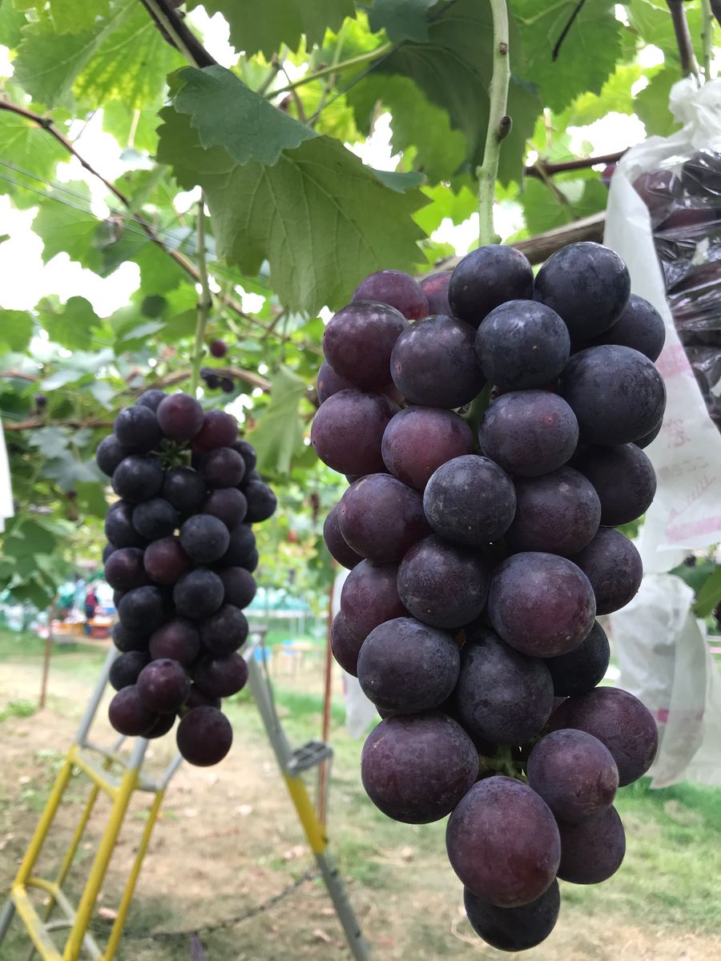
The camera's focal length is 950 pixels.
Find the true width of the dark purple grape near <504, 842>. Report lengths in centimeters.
2.6 cm
